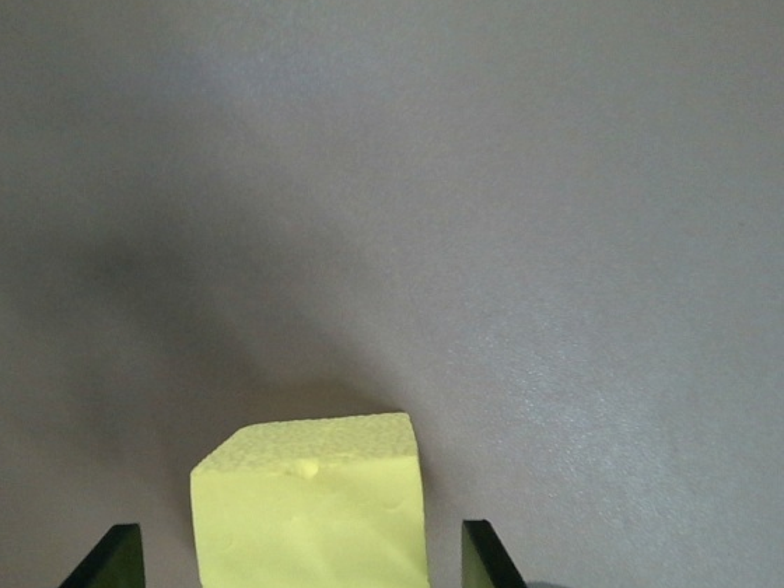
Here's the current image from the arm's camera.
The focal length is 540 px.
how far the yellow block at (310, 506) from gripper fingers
0.036 metres, roughly.
